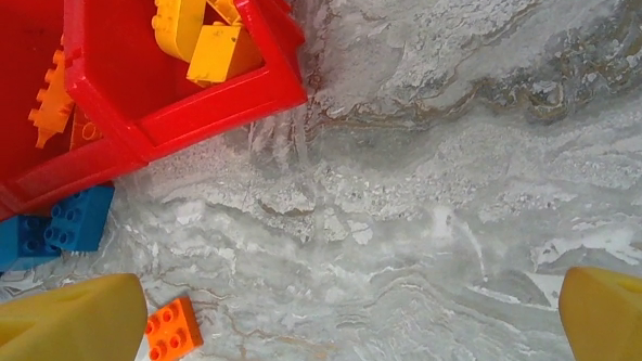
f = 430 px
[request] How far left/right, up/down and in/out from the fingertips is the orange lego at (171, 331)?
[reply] left by 110 millimetres, down by 150 millimetres, forward by 113 millimetres
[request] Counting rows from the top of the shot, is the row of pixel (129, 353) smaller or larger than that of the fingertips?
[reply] larger
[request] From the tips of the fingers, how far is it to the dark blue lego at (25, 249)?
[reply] approx. 312 millimetres
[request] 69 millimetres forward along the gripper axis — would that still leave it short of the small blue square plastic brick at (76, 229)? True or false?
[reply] true
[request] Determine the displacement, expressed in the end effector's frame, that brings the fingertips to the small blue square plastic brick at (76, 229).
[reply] left by 194 millimetres, down by 118 millimetres, forward by 171 millimetres
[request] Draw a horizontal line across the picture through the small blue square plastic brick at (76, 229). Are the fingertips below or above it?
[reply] below
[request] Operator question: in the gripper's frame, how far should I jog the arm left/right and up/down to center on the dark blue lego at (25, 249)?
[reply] left by 230 millimetres, down by 131 millimetres
